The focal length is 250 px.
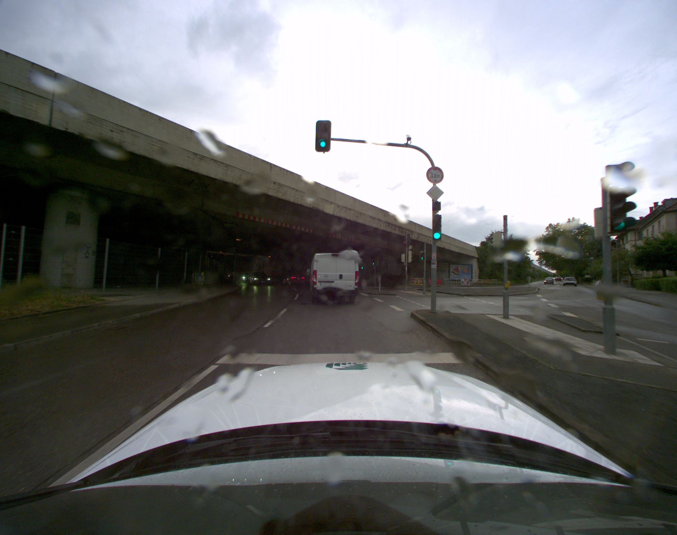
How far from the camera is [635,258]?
85.1 ft

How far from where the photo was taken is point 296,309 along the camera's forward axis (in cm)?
936

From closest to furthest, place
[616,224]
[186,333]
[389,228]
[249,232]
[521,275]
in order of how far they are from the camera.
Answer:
1. [616,224]
2. [186,333]
3. [249,232]
4. [389,228]
5. [521,275]

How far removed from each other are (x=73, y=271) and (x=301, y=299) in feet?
31.5

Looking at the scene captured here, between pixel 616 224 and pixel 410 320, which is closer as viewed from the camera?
pixel 616 224

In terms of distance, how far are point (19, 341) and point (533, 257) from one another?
82497mm

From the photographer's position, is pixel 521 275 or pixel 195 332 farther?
pixel 521 275

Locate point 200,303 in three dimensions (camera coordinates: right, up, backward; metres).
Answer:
(-6.06, -1.56, -10.73)

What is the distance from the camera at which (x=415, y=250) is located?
3161cm

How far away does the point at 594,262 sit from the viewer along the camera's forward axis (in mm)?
52967

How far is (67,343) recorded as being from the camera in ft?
17.1

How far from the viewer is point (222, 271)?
27.0m

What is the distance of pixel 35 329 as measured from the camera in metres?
5.63

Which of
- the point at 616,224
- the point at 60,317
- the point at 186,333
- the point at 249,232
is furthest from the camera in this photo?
the point at 249,232

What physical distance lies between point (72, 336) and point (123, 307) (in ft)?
11.1

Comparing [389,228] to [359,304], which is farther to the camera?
[389,228]

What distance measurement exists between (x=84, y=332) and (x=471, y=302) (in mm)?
13867

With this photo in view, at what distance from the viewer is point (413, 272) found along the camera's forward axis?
43.9 meters

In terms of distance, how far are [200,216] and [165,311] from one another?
8.35m

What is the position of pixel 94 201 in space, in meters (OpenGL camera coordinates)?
(-11.13, 2.84, -11.33)

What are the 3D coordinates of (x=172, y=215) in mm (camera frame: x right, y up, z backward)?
(-10324, 3042, -15312)

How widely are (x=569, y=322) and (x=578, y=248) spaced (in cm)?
7954

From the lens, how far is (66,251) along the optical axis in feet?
34.5
